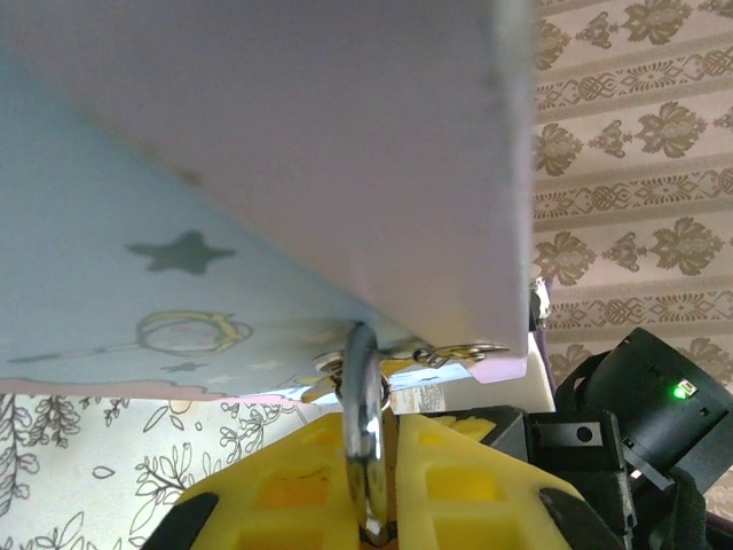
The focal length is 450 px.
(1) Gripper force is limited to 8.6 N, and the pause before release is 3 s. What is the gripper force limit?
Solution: 8.6 N
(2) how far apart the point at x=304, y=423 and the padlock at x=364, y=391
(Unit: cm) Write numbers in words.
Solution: Fourteen centimetres
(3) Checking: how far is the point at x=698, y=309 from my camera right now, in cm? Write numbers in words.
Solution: Fifty-one centimetres
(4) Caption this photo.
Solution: Yellow gripper at a pastel box's latch
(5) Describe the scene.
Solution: Yellow gripper jaws are at the bottom, with a shiny metal loop rising between them next to metal fittings on a pastel box-like object printed with stars. A white cloth with leafy line drawings lies to the left, and beige patterned wallpaper is on the right. A black device with a green light sits at the lower right.
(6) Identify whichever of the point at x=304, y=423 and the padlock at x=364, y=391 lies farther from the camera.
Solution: The point at x=304, y=423
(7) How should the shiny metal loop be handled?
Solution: Keep a steady grip below it and move it gently so it doesn't pull on the metal fittings or scratch the printed surface.
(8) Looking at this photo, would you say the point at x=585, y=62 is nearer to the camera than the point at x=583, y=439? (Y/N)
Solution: N
